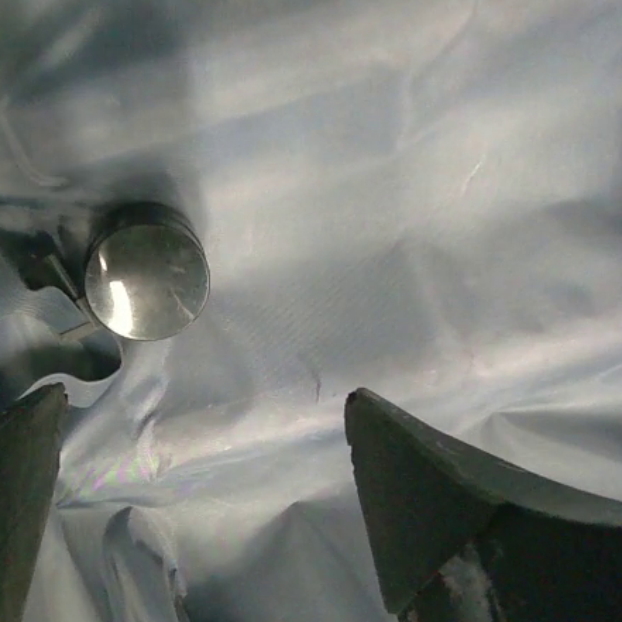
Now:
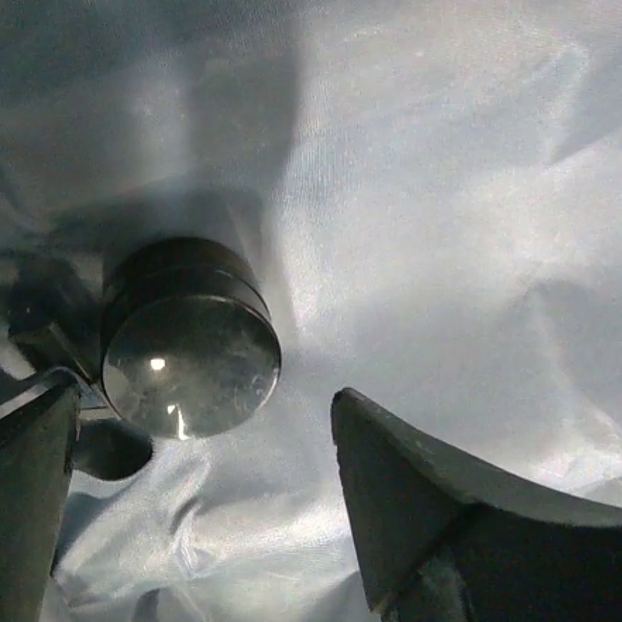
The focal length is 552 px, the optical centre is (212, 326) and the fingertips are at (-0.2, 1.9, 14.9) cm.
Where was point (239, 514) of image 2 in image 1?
[189, 422]
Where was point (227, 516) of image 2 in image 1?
[180, 424]
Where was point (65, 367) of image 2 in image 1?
[58, 288]
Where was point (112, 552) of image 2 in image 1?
[90, 454]
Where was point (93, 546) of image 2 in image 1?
[77, 448]
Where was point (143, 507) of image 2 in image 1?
[115, 414]
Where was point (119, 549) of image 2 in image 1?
[96, 451]
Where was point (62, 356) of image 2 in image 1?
[57, 279]
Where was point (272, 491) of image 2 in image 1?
[215, 403]
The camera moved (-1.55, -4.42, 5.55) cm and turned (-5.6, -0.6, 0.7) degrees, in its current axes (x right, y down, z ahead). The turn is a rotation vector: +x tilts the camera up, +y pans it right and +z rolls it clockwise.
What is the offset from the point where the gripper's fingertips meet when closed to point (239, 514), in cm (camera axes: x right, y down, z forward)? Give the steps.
Same point in image 1: (189, 422)
Lens distortion: small
With the camera's turn undone = (189, 422) rotated by (5.6, 0.6, -0.7) degrees = (196, 367)
Disparity in y = 367 − 514 = -147 px
Pixels from centre = 367 − 326 = 41 px
Depth = (focal length × move down − pixels from centre × move ahead) / disparity = (552 × (-4.42) − 41 × 5.55) / (-147) = (-2439.84 − 227.55) / (-147) = -2667.39 / (-147) = 18.1 cm
Right of the camera = (x − centre x) × depth / focal length = (239 − 212) × 18.1 / 552 = 0.9 cm
Down from the camera = (y − centre y) × depth / focal length = (514 − 326) × 18.1 / 552 = 6.2 cm
From the fingertips = (right, down, depth) − fingertips = (0.9, 6.2, 18.1) − (-0.2, 1.9, 14.9) = (1.1, 4.3, 3.2) cm
If I closed now, would that point be between the fingertips? no
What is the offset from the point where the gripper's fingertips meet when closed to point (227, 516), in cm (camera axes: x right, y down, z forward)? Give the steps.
Same point in image 1: (180, 424)
Lens distortion: small
With the camera's turn undone = (180, 424) rotated by (5.6, 0.6, -0.7) degrees = (187, 369)
Disparity in y = 369 − 516 = -147 px
Pixels from centre = 369 − 326 = 43 px
Depth = (focal length × move down − pixels from centre × move ahead) / disparity = (552 × (-4.42) − 43 × 5.55) / (-147) = (-2439.84 − 238.65) / (-147) = -2678.49 / (-147) = 18.2 cm
Right of the camera = (x − centre x) × depth / focal length = (227 − 212) × 18.2 / 552 = 0.5 cm
Down from the camera = (y − centre y) × depth / focal length = (516 − 326) × 18.2 / 552 = 6.3 cm
From the fingertips = (right, down, depth) − fingertips = (0.5, 6.3, 18.2) − (-0.2, 1.9, 14.9) = (0.7, 4.4, 3.3) cm
If I closed now, would that point be between the fingertips? no
